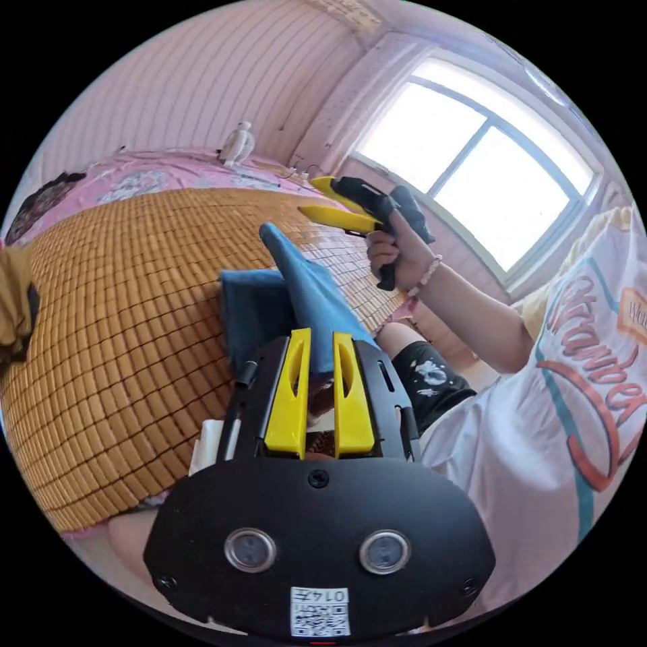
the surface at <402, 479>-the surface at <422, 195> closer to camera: the surface at <402, 479>
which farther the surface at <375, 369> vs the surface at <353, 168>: the surface at <353, 168>
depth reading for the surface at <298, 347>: 10.6 centimetres
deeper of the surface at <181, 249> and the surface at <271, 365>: the surface at <181, 249>
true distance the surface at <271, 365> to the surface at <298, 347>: 2.1 centimetres
